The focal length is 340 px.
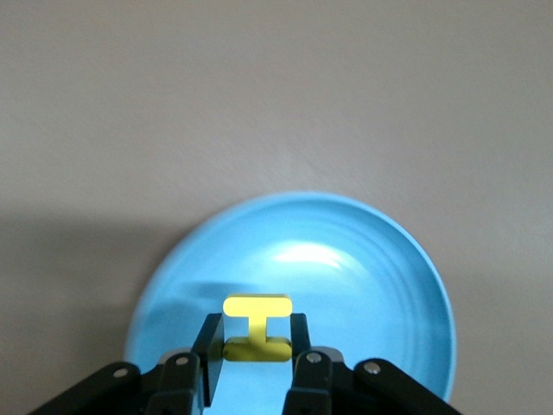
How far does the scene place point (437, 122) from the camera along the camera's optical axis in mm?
238

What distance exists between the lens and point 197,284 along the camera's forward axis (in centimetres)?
19.3

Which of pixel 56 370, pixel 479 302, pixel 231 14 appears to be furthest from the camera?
pixel 479 302

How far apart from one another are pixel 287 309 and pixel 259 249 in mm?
63

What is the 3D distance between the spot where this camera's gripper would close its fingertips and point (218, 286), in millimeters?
44

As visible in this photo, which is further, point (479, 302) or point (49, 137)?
point (479, 302)

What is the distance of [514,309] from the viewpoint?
24.9 centimetres

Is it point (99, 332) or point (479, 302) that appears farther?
point (479, 302)

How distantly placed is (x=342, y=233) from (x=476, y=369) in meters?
0.149

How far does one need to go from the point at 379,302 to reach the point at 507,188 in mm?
135

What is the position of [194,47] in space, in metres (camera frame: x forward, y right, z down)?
(0.205, -0.051, -0.100)

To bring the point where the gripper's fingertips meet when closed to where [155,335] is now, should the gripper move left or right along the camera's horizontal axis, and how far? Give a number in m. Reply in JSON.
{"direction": "left", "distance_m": 0.056}

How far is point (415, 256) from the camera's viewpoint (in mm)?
208

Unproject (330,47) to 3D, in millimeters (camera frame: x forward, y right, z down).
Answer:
(223, 35, -108)

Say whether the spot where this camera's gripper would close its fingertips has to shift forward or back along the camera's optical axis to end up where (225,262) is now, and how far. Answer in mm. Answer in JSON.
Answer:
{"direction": "forward", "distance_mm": 34}

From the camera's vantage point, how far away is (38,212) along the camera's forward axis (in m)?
0.185

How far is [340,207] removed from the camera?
0.200m

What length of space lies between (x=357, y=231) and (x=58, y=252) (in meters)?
0.175

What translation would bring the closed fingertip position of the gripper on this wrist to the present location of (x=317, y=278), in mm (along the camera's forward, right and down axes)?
(47, 35, -16)

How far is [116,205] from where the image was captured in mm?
193

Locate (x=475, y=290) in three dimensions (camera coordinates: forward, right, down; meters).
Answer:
(0.242, 0.144, 0.060)

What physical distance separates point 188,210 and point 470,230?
199 mm

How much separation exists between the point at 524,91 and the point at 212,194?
24.7 cm

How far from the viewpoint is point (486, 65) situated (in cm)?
24.8

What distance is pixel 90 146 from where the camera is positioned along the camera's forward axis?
191 mm

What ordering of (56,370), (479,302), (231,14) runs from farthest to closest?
(479,302)
(231,14)
(56,370)

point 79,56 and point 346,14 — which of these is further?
point 346,14
